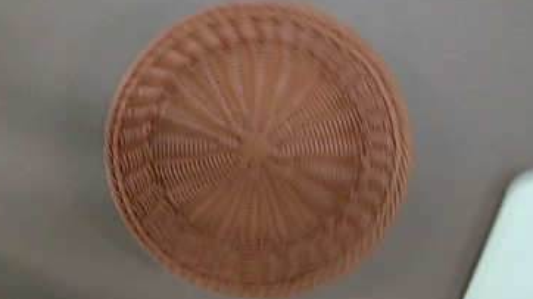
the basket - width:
29 cm
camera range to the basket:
59 cm
